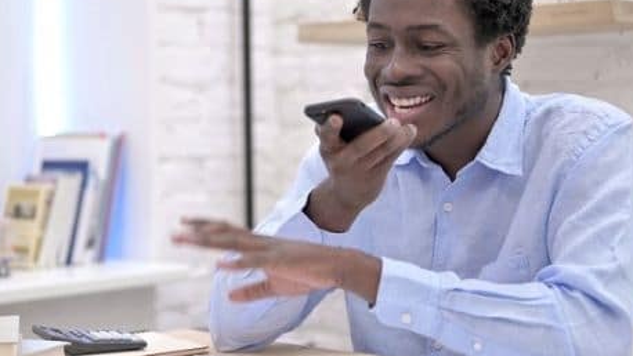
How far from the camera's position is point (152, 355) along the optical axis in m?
1.59

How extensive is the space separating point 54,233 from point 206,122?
0.45 metres

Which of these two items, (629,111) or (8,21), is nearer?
(629,111)

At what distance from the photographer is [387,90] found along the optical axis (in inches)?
64.4

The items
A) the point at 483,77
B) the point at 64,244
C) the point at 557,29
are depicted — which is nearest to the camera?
the point at 483,77

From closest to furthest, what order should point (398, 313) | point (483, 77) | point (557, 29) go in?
point (398, 313) → point (483, 77) → point (557, 29)

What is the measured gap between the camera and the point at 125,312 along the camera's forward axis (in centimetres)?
267

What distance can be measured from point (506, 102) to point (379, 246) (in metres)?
0.27

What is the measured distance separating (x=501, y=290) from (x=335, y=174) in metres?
0.26

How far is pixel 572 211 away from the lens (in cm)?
153

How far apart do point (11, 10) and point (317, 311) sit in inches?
39.0

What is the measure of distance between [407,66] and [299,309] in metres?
0.36

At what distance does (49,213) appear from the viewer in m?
2.67

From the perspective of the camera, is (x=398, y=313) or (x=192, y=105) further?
(x=192, y=105)

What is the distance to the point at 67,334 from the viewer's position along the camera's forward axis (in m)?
1.63

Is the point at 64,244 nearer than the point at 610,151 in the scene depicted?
No

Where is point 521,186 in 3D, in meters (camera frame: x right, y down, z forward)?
(0.27, 0.01, 1.64)

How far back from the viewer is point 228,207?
116 inches

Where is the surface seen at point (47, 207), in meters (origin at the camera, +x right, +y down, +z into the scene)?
(-0.59, 0.06, 2.67)

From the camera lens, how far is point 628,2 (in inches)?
84.1

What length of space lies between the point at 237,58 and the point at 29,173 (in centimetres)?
56

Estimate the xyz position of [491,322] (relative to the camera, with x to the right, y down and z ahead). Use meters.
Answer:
(0.20, 0.16, 1.42)

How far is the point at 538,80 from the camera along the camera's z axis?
2477 mm
